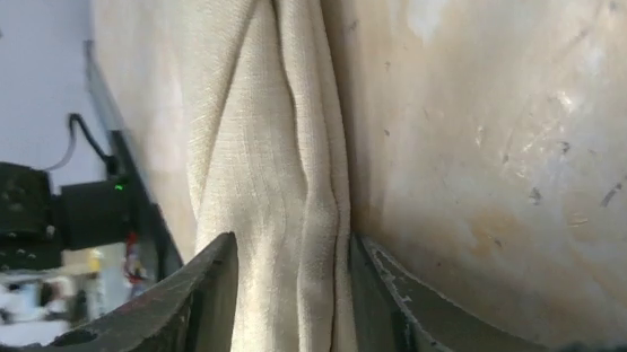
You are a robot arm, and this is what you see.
gripper approach offset of the soft beige-cream cloth napkin at x=242, y=38 (centimetres)	4.2
